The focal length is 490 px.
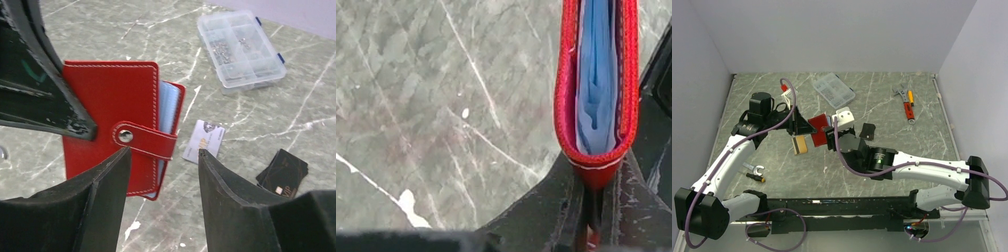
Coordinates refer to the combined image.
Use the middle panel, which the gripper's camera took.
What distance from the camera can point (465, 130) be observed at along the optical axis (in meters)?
0.407

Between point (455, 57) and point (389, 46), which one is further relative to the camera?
point (455, 57)

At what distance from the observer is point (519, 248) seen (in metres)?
0.074

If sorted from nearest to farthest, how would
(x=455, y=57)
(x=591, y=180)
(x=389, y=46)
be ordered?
(x=591, y=180) → (x=389, y=46) → (x=455, y=57)

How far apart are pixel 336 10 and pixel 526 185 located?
19.6 cm

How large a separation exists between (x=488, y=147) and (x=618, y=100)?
0.314 metres

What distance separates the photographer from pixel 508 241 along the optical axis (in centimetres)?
7.7

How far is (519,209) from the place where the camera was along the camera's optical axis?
94 mm

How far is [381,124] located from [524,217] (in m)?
0.295

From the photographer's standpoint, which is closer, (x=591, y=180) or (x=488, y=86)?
(x=591, y=180)

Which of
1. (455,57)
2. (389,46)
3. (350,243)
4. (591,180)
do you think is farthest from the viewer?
(455,57)

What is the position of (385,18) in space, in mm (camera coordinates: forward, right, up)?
(381, -83, 78)

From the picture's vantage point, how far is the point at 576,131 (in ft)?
0.337

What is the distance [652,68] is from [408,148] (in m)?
0.302

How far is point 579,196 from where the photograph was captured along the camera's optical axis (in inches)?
3.88

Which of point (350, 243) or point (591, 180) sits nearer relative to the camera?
point (350, 243)

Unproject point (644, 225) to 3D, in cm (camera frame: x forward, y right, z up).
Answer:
(8.1, 2.3, -1.7)

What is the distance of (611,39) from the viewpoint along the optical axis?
4.29 inches

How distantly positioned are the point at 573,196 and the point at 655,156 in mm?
456

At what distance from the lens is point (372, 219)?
359 millimetres

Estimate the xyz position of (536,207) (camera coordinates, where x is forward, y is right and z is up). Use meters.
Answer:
(0.093, 0.007, -0.015)

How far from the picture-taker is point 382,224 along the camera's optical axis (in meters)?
0.363

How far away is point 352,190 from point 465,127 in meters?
0.094
